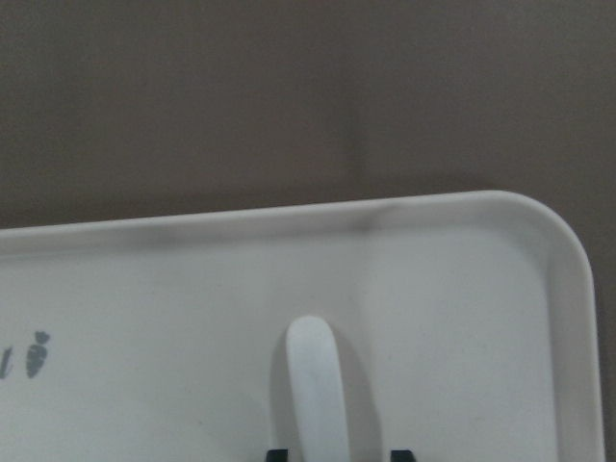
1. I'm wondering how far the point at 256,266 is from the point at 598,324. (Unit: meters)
0.127 meters
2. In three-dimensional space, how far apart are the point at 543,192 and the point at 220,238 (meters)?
0.119 meters
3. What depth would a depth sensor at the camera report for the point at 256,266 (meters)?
0.163 meters
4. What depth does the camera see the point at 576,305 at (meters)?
0.161 meters
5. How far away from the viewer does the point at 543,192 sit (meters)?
0.165 meters
